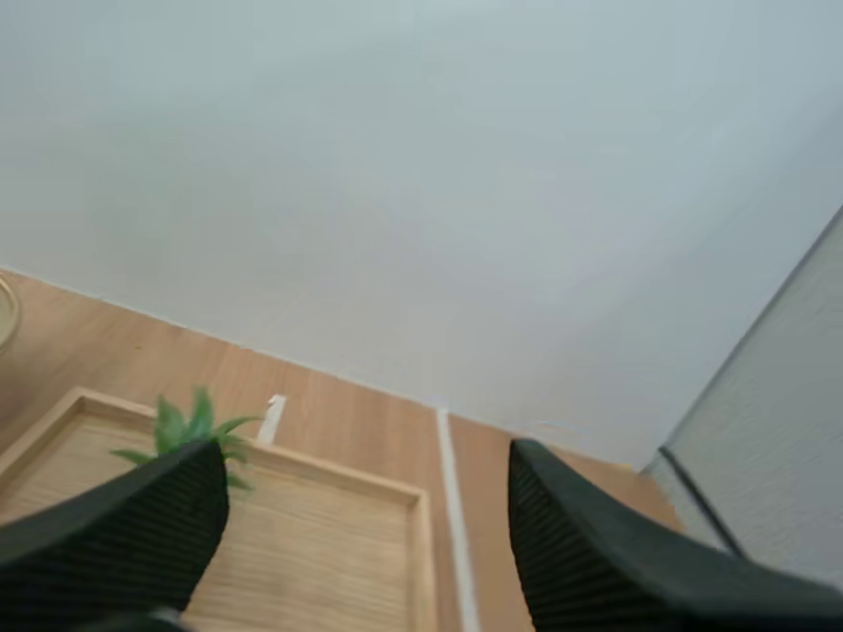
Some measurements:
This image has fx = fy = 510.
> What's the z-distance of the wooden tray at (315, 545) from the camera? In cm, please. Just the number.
32.8
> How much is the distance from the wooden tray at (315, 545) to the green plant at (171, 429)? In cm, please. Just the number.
11.6
